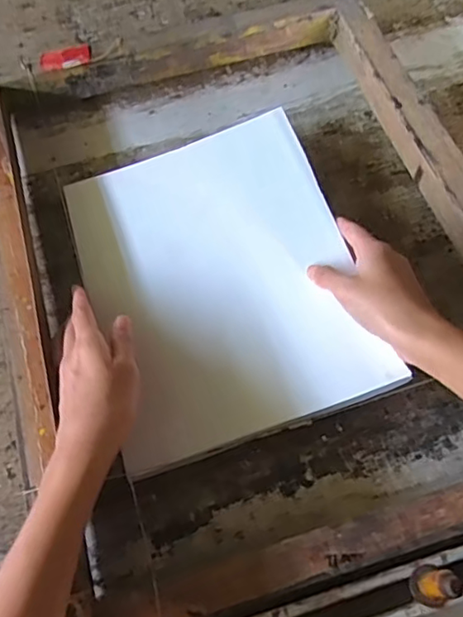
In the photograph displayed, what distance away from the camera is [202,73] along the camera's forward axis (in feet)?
1.973

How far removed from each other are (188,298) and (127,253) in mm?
71

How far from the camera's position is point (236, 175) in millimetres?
503

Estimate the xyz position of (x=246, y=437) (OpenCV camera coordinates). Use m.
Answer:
(0.011, 0.093, 0.426)

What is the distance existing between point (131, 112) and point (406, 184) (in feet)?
0.925

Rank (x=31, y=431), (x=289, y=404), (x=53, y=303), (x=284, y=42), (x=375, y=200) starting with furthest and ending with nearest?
(x=284, y=42)
(x=375, y=200)
(x=53, y=303)
(x=289, y=404)
(x=31, y=431)

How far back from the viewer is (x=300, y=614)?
0.360m

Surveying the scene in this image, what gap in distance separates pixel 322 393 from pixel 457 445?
106 mm

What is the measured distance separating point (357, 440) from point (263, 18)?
0.415 metres

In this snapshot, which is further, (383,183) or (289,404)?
(383,183)

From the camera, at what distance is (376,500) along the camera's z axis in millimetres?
422

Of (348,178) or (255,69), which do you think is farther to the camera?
(255,69)

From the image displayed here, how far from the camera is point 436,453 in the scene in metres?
0.435

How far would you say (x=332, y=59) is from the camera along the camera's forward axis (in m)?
0.610

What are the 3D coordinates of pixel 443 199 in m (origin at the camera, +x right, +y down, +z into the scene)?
(0.179, -0.092, 0.489)

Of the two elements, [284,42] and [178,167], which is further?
[284,42]

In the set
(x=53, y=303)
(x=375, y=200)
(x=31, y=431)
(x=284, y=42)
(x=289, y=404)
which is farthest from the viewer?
(x=284, y=42)

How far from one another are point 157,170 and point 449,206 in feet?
0.836

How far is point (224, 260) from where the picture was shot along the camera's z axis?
477 mm

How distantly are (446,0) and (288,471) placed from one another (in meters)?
0.560

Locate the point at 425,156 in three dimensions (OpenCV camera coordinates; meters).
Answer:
(0.168, -0.132, 0.499)

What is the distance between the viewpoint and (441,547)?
0.368m

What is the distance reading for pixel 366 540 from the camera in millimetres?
362
